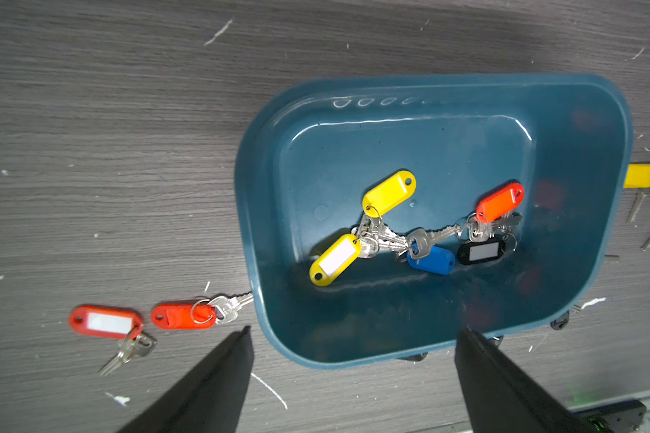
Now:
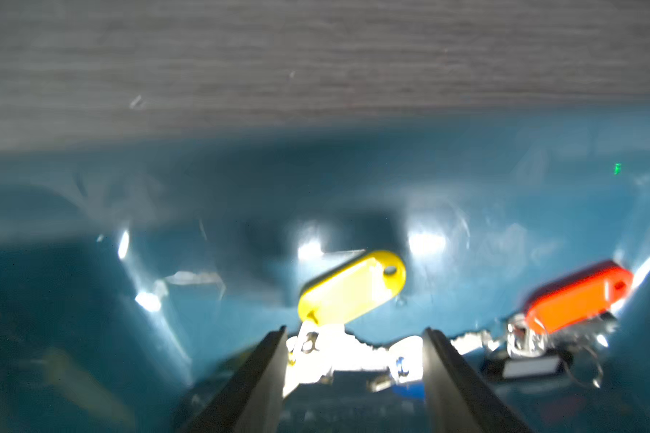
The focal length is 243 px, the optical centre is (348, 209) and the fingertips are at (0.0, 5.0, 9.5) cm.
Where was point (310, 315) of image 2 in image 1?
[368, 208]
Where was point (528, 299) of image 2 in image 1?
[476, 204]
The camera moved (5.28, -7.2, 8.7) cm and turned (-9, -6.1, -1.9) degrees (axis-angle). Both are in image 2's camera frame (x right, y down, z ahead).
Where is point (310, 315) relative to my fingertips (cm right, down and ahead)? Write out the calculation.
In image 1: (368, 208)
Lens distortion: small
Without the rotation = (368, 208) rotated by (9, 6.1, 1.9) degrees = (396, 170)
Parallax in y = 170 - 315 = -145 px
Pixels from centre = 170 - 209 = -39 px
Depth = (focal length × move down - pixels from centre × move ahead) / parallax = (243 × (-7.2) - (-39) × 8.7) / (-145) = (-1749.6 - (-339.3)) / (-145) = -1410.3 / (-145) = 9.7 cm
Right of the camera ≈ -1.5 cm
Down from the camera ≈ 3.9 cm
From the fingertips = (right, down, depth) - fingertips = (-1.5, 3.9, 9.7) - (0.0, 5.0, 9.5) = (-1.5, -1.1, 0.2) cm
Would closing now pinch that exact spot? maybe
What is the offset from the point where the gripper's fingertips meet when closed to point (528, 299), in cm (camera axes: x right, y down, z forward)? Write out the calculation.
In image 1: (476, 204)
Lens distortion: small
Without the rotation = (476, 204) rotated by (9, 6.1, 1.9) degrees = (514, 169)
Parallax in y = 169 - 299 = -130 px
Pixels from centre = 169 - 209 = -40 px
Depth = (focal length × move down - pixels from centre × move ahead) / parallax = (243 × (-7.2) - (-40) × 8.7) / (-130) = (-1749.6 - (-348)) / (-130) = -1401.6 / (-130) = 10.8 cm
Right of the camera ≈ 8.0 cm
Down from the camera ≈ 3.8 cm
From the fingertips = (right, down, depth) - fingertips = (8.0, 3.8, 10.8) - (0.0, 5.0, 9.5) = (8.0, -1.2, 1.3) cm
Would closing now pinch that exact spot? no
